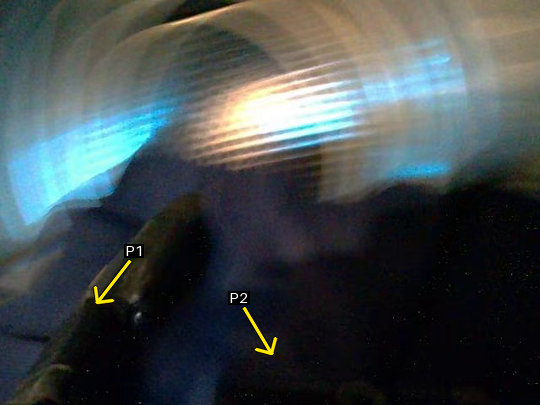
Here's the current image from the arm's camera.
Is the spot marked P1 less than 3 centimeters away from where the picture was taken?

no

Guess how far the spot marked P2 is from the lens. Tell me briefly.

The camera is 7.9 centimeters from the spot marked P2.

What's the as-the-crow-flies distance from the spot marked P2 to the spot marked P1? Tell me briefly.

Estimated: 4.0 centimeters.

